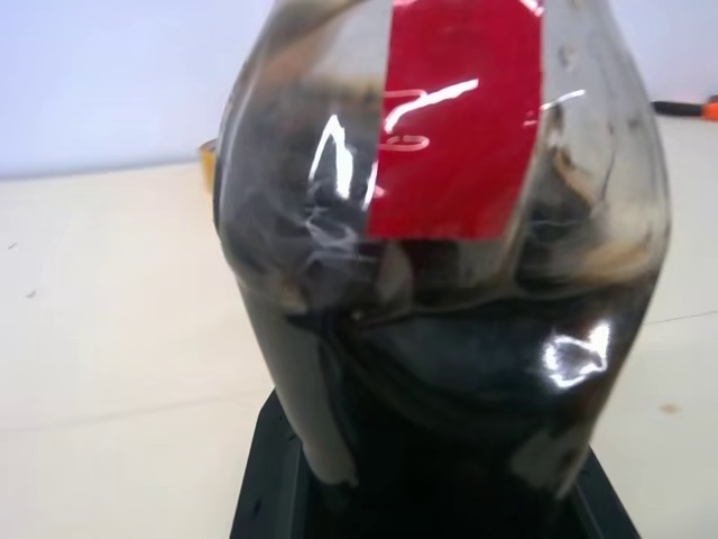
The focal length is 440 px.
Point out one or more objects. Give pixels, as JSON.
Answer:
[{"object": "dark brown drink", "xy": [471, 382]}]

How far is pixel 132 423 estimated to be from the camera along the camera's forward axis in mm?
171

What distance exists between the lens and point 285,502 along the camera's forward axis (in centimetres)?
5.8

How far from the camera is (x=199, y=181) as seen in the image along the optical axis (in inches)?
16.34

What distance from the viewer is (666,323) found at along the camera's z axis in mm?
196
